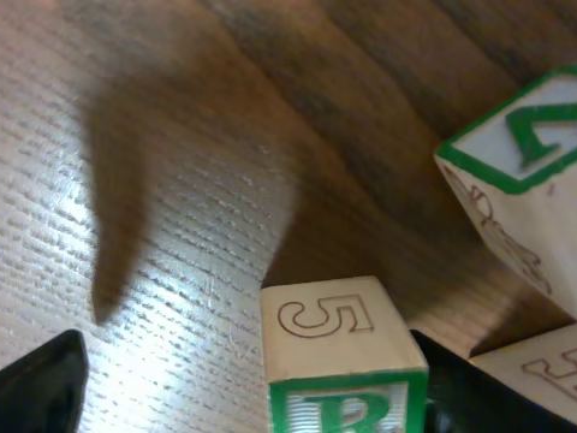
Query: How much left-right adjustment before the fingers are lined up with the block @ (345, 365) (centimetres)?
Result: Right by 2 centimetres
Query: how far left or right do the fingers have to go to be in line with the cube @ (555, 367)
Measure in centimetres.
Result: Right by 8 centimetres
